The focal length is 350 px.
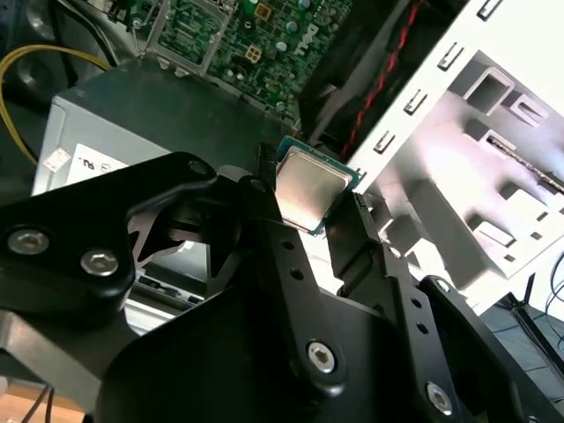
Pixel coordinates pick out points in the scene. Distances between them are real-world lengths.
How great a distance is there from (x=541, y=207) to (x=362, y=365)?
39.4cm

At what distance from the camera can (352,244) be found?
13.2cm

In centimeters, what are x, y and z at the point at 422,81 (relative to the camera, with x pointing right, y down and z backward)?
(6.1, -5.5, -14.9)

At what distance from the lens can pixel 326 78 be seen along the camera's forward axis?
0.23 metres

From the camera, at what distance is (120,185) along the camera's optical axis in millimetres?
85

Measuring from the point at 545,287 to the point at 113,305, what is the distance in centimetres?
180.3

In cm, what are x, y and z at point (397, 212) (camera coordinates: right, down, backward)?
(12.8, 0.4, -38.5)

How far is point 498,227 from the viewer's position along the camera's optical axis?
0.39 m

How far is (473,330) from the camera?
0.10 metres

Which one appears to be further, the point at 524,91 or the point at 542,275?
the point at 542,275

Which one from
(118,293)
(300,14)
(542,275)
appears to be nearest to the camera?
(118,293)

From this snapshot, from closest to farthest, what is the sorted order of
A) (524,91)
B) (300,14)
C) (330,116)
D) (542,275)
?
(330,116) < (300,14) < (524,91) < (542,275)

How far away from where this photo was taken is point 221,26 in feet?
0.89

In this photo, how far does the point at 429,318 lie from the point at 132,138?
160mm

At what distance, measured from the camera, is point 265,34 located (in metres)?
0.28

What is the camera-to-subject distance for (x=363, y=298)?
0.11 metres

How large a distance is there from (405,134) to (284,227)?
9.6 centimetres

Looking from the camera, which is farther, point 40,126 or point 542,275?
point 542,275

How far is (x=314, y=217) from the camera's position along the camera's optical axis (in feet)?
0.52

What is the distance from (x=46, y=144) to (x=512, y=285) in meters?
0.53

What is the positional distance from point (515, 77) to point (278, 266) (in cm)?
33.8

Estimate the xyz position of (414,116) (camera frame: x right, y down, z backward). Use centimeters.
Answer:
(6.0, -4.2, -15.7)

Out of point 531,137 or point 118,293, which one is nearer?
point 118,293
